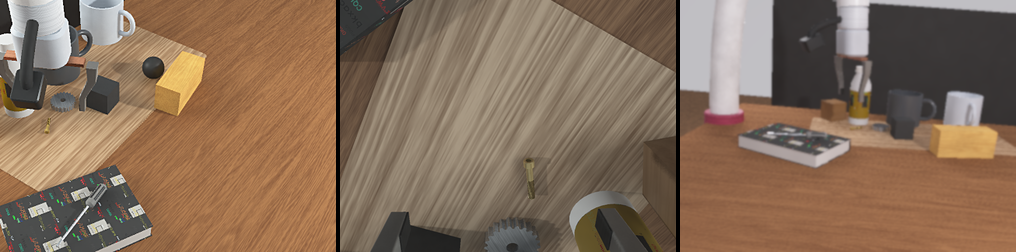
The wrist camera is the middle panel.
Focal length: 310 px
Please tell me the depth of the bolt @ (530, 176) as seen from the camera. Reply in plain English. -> Looking through the camera, the bolt @ (530, 176) is about 8.5 in away.
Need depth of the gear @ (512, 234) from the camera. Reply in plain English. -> The camera sees the gear @ (512, 234) at a depth of 9.2 in.
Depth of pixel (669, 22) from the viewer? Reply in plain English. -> The depth of pixel (669, 22) is 7.3 in.
